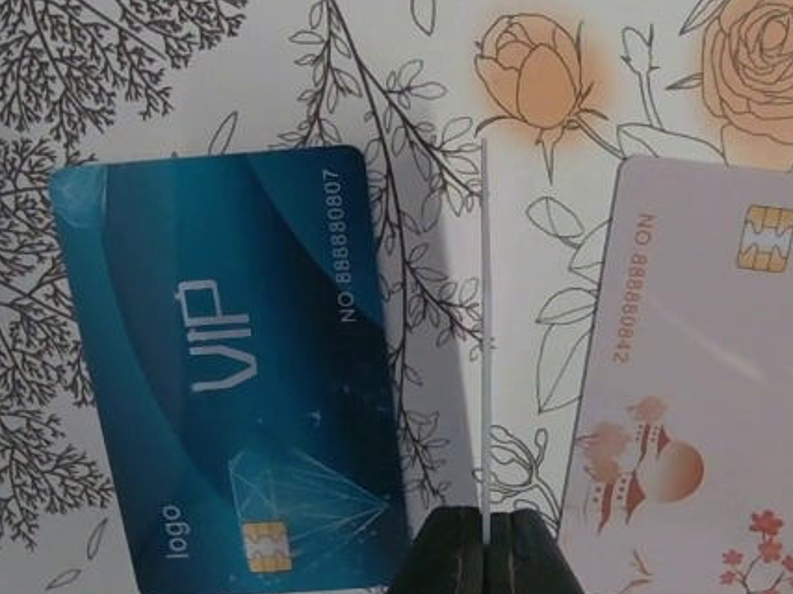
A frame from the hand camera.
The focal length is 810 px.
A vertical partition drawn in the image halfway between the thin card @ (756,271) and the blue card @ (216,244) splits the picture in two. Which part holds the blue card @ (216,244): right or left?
left
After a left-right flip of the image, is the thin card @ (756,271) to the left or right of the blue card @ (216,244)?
left
